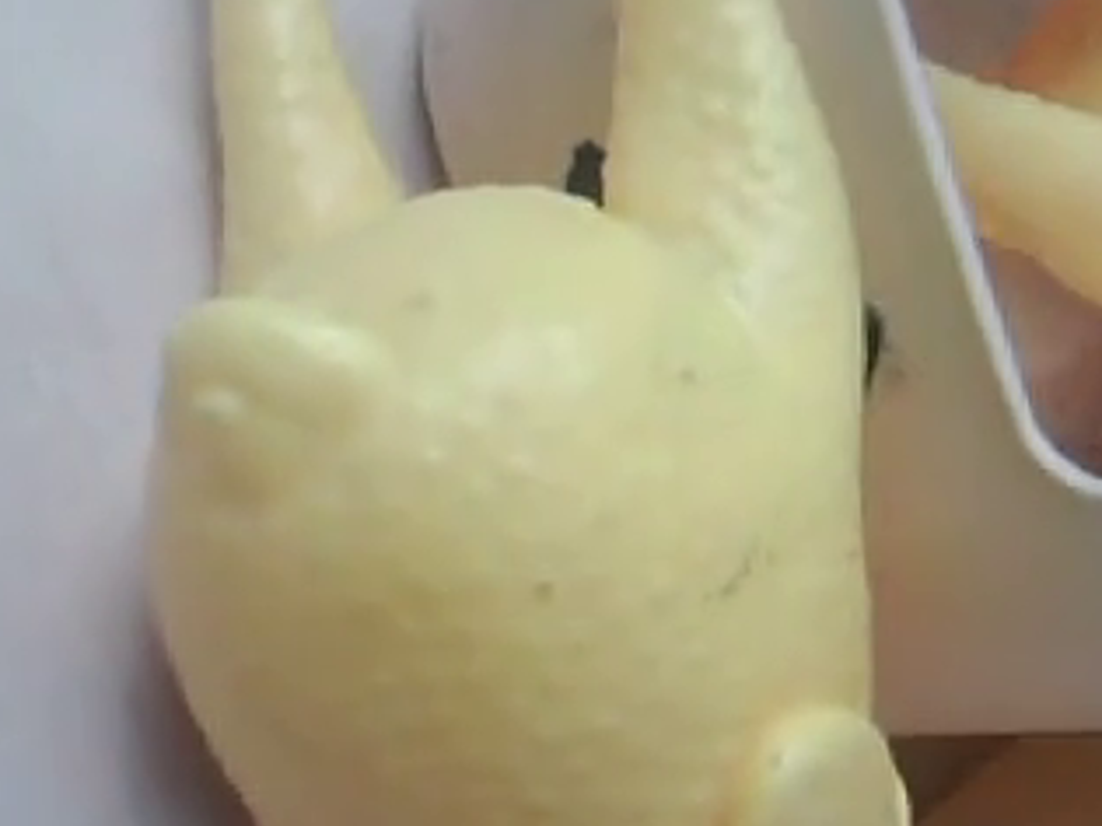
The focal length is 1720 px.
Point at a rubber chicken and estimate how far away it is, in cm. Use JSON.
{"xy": [512, 565], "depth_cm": 17.2}
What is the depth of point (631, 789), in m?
0.183
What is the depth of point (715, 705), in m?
0.185
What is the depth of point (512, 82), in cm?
25.3
